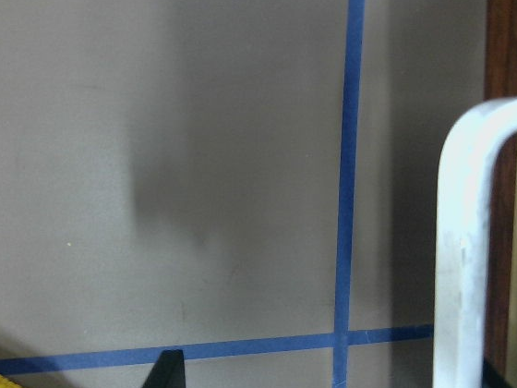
### Is the white handle near (461, 256) positioned to the left or right of the gripper in this frame? Tell me briefly.
My answer: right.

### In camera terms, does the TCP go up or down to point at the white handle near (461, 256)? Tell me briefly.
Camera frame says up.

